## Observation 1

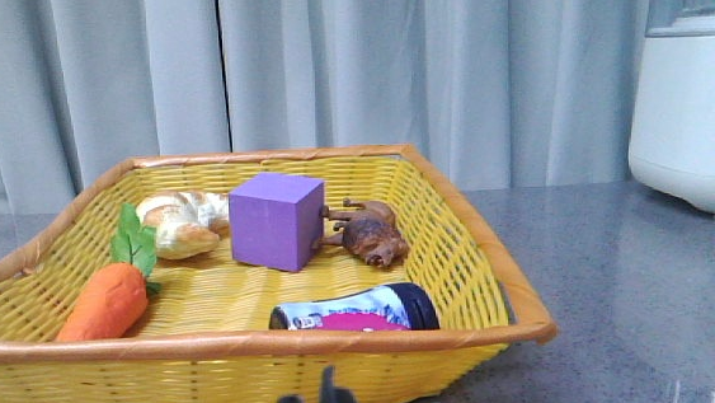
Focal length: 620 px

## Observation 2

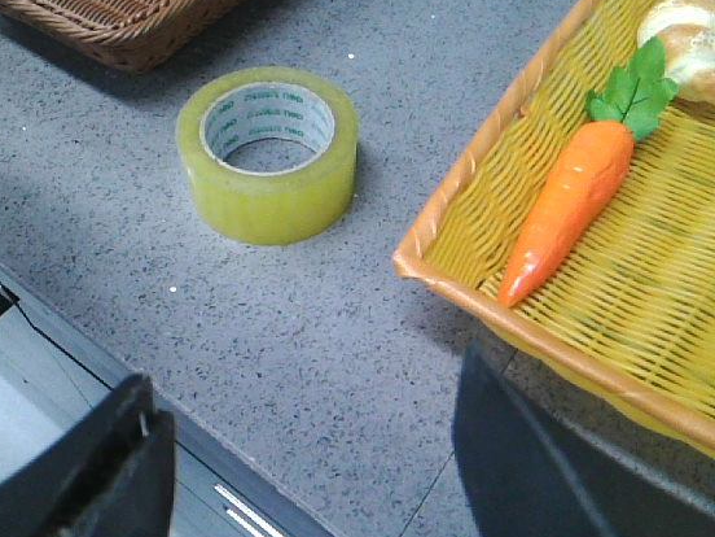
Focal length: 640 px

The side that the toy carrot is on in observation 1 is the left.
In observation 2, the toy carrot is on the right.
